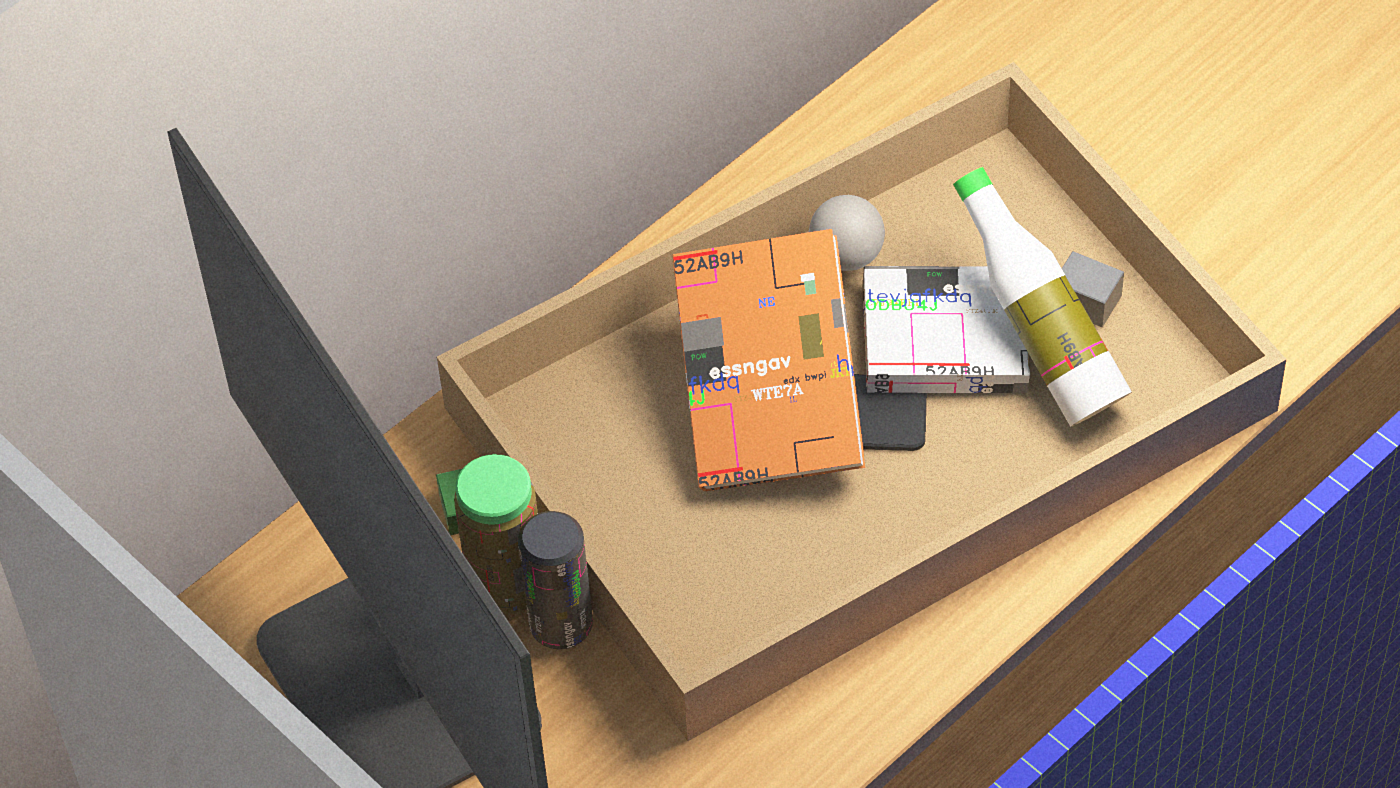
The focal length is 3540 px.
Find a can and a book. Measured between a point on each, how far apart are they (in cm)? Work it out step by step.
Can: pixel (555, 579), depth ≈ 284.5 cm
Book: pixel (768, 361), depth ≈ 300.5 cm
Offset in the image plane ≈ 24.8 cm
Depth offset = 300.5 - 284.5 = 16.0 cm
Total distance = √(offset in the image plane² + depth offset²) = √(24.8² + 16.0²) = 29.5 cm
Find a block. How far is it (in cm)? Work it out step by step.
Pixel: (1094, 285)
Edge pixels: (1061, 268), (1116, 302)
Span in the image = √((1116 - 1061)² + (302 - 268)²) = 65 px
Actual span ≈ 5.7 cm
Depth = focal length × actual span / span in the image = 3540 × 5.7 / 65 = 310.4 cm
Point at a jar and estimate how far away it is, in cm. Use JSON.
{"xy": [495, 524], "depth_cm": 285.2}
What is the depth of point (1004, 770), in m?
3.71
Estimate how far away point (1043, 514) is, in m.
2.95
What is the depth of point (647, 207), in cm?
385.4
